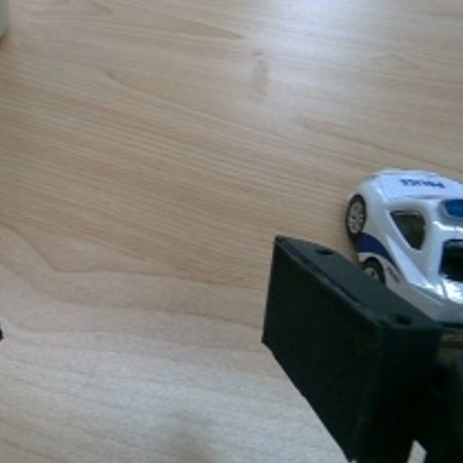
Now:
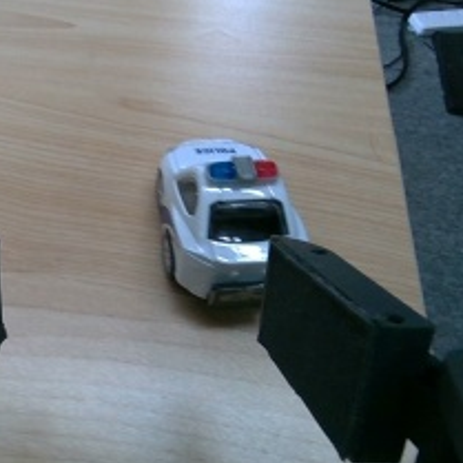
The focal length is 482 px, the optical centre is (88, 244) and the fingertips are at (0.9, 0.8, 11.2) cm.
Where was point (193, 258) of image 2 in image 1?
[419, 292]
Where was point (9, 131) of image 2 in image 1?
[187, 139]
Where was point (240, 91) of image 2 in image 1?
[423, 121]
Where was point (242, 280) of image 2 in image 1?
out of view
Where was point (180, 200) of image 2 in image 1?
[398, 232]
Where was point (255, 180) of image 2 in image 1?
out of view
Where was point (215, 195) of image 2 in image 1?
[449, 232]
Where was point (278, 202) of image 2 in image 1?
out of view
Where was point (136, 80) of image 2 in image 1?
[311, 99]
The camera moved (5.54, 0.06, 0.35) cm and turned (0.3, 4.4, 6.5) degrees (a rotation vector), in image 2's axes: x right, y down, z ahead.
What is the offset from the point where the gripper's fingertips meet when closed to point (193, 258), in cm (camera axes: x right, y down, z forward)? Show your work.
Match in image 1: (419, 292)
Lens distortion: small
Corrected for the turn = (419, 292) rotated by (-0.3, -4.4, -6.5) degrees = (371, 258)
Parallax in x = 371 - 193 = 178 px
Pixels from centre = 371 - 88 = 283 px
Depth = (focal length * move right - pixels from centre * move ahead) / parallax = (482 * 5.54 - 283 * 0.35) / 178 = (2670.28 - 99.05) / 178 = 2571.23 / 178 = 14.4 cm
Right of the camera = (x - centre x) * depth / focal length = (193 - 88) * 14.4 / 482 = 3.1 cm
Down from the camera = (y - centre y) * depth / focal length = (258 - 244) * 14.4 / 482 = 0.4 cm
From the fingertips = (right, down, depth) - fingertips = (3.1, 0.4, 14.4) - (0.9, 0.8, 11.2) = (2.2, -0.4, 3.2) cm
Between the fingers? no
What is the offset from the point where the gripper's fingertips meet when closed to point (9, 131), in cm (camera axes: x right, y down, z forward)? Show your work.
Match in image 1: (187, 139)
Lens distortion: small
Corrected for the turn = (187, 139) rotated by (-0.3, -4.4, -6.5) degrees = (137, 135)
Parallax in x = 137 - 9 = 128 px
Pixels from centre = 137 - 88 = 49 px
Depth = (focal length * move right - pixels from centre * move ahead) / parallax = (482 * 5.54 - 49 * 0.35) / 128 = (2670.28 - 17.15) / 128 = 2653.13 / 128 = 20.7 cm
Right of the camera = (x - centre x) * depth / focal length = (9 - 88) * 20.7 / 482 = -3.4 cm
Down from the camera = (y - centre y) * depth / focal length = (131 - 244) * 20.7 / 482 = -4.9 cm
From the fingertips = (right, down, depth) - fingertips = (-3.4, -4.9, 20.7) - (0.9, 0.8, 11.2) = (-4.3, -5.7, 9.5) cm
Between the fingers? no
